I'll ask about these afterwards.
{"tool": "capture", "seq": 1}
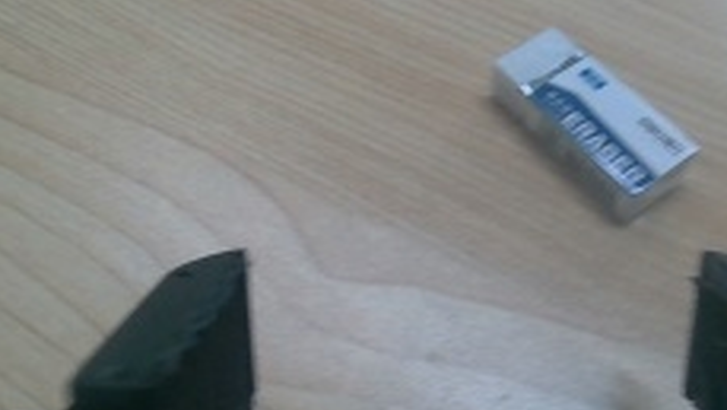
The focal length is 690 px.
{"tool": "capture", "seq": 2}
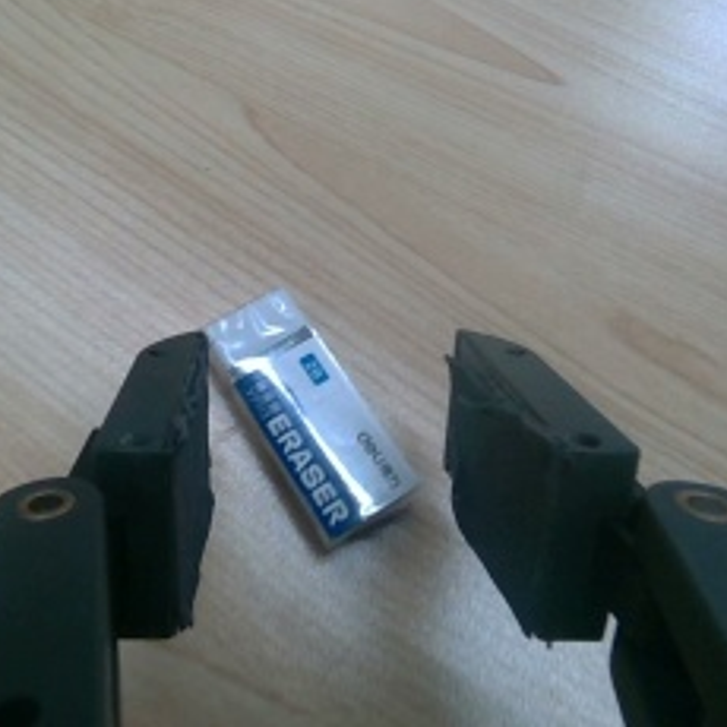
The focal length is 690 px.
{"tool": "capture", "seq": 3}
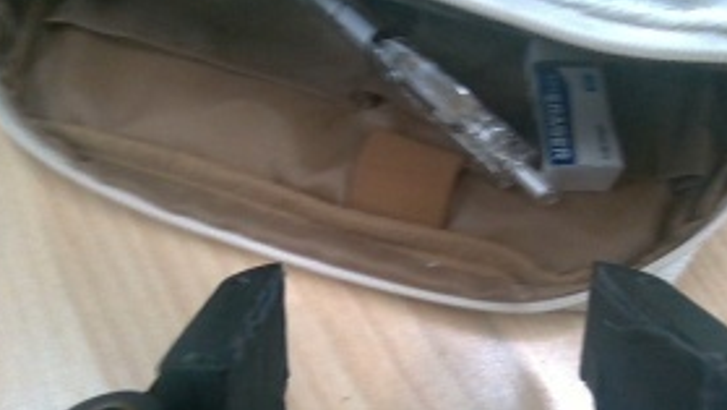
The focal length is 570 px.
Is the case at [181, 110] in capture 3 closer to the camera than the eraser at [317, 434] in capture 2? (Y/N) N
